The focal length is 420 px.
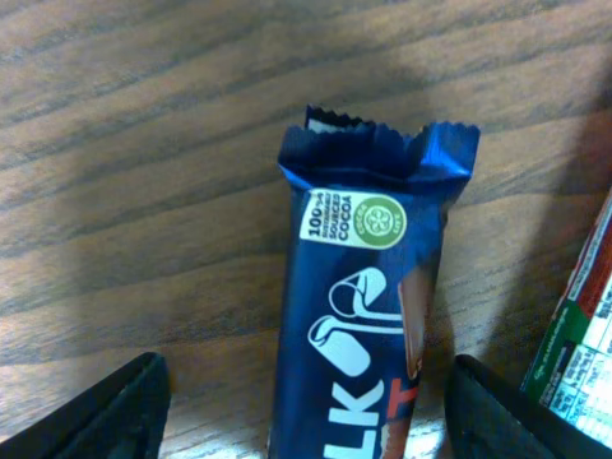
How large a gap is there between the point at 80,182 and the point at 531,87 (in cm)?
10.5

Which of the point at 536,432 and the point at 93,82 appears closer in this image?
the point at 536,432

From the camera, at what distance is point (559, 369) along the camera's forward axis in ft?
0.274

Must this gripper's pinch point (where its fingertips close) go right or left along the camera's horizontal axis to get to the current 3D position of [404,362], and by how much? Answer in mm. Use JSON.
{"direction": "right", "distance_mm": 20}

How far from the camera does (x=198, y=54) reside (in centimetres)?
9.2

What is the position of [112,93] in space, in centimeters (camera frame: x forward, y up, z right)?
(9.2, 3.1, -4.3)

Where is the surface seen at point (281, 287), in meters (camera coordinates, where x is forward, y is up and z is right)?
(0.096, -0.013, -0.006)

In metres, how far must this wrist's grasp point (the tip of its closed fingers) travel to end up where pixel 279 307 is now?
0.016

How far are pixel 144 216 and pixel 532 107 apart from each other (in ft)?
0.301

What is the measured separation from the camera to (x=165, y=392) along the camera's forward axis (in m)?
0.098

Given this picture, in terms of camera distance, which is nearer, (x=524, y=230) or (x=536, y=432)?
(x=536, y=432)

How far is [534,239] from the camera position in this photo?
9.6cm

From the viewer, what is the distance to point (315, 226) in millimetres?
79

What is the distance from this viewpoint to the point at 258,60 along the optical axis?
0.092 m

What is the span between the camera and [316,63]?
9.2 cm

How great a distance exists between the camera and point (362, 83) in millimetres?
93

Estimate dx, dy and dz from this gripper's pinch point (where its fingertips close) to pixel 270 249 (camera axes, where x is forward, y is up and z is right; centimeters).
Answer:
(0.0, 2.9, -0.7)

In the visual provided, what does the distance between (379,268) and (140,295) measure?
0.184 ft

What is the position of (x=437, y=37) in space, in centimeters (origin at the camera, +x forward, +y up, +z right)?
(9.2, 4.3, 2.9)

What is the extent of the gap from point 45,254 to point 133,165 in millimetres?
29

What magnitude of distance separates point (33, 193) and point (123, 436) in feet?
0.189

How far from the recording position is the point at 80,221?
0.094 meters

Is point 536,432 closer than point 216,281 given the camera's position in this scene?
Yes

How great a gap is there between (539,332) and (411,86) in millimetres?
65
